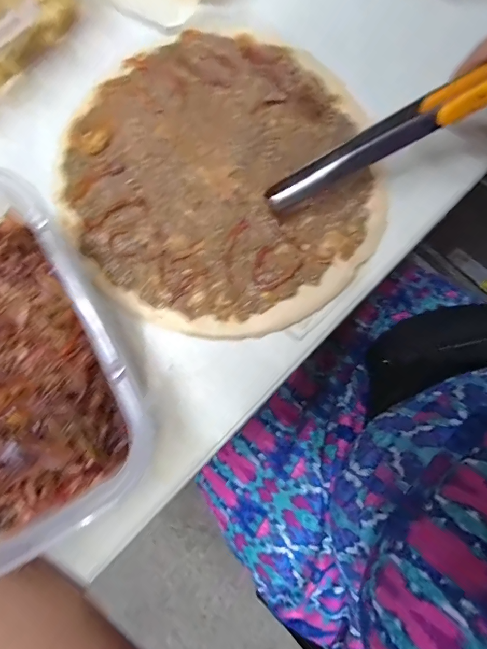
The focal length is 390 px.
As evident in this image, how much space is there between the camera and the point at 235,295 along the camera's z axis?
264 millimetres

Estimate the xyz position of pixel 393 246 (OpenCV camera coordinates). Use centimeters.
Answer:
(10.2, -5.4, 27.7)

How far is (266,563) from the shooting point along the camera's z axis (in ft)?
1.340

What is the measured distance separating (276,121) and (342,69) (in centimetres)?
16.9

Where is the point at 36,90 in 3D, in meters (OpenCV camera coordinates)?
(-0.169, -0.191, 0.294)

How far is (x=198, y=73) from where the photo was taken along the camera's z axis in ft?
0.957

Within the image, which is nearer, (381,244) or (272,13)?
(381,244)

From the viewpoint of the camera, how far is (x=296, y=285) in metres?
0.267

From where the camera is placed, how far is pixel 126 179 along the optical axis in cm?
27.1

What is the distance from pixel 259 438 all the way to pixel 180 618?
70.1cm

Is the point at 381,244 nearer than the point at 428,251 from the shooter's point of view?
Yes

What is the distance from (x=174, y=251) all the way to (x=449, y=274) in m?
0.841

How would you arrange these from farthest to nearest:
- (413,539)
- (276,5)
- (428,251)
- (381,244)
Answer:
(428,251)
(276,5)
(381,244)
(413,539)

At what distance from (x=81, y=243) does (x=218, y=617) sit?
938 millimetres

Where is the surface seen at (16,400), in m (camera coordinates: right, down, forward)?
(-0.127, 0.043, 0.205)

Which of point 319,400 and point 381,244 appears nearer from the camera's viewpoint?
point 381,244

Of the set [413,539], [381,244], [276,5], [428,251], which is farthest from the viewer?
[428,251]

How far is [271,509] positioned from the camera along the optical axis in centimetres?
39.8

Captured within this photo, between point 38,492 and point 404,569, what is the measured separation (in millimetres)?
209

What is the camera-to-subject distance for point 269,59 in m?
0.293

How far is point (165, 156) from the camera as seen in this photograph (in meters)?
0.278

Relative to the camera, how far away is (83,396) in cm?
20.8

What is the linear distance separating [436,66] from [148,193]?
11.56 inches
